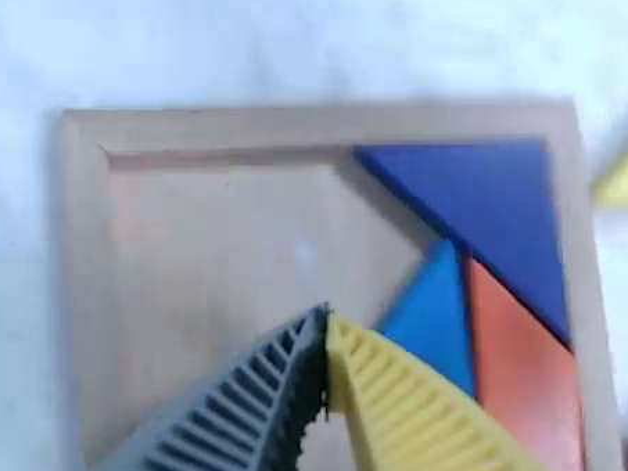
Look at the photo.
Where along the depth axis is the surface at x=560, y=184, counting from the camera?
The surface at x=560, y=184 appears at a camera distance of 5 inches.

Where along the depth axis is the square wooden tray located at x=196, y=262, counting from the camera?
The square wooden tray located at x=196, y=262 appears at a camera distance of 5 inches.

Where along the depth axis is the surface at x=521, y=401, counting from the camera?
The surface at x=521, y=401 appears at a camera distance of 5 inches.

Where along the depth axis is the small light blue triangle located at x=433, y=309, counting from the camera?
The small light blue triangle located at x=433, y=309 appears at a camera distance of 5 inches.

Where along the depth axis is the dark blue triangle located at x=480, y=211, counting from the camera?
The dark blue triangle located at x=480, y=211 appears at a camera distance of 5 inches.

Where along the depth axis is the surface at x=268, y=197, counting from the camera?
The surface at x=268, y=197 appears at a camera distance of 5 inches.

